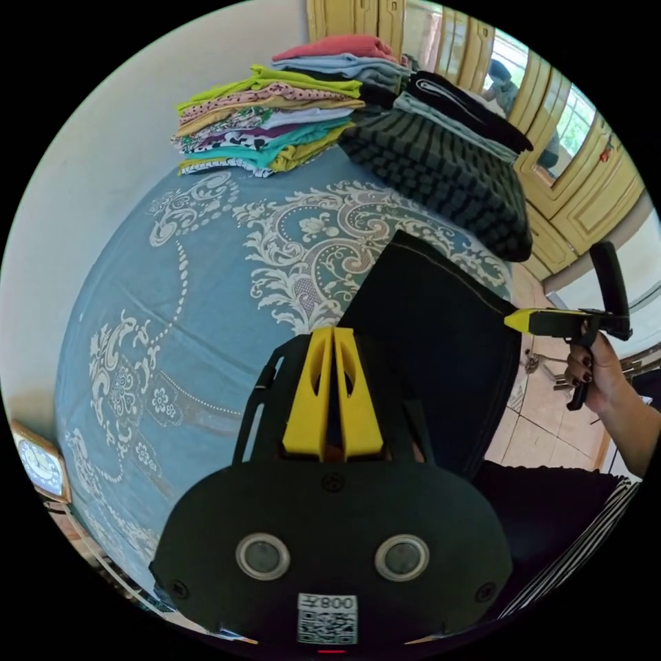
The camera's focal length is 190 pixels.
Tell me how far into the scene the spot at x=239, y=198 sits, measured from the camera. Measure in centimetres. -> 33.4 centimetres
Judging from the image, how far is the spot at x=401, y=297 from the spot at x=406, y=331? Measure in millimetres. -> 50 millimetres
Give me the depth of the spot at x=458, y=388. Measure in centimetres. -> 23.0 centimetres
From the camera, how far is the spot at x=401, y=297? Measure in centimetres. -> 26.3 centimetres
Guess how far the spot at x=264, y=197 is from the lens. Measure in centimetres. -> 33.0 centimetres
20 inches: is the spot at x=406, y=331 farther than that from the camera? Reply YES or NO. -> NO
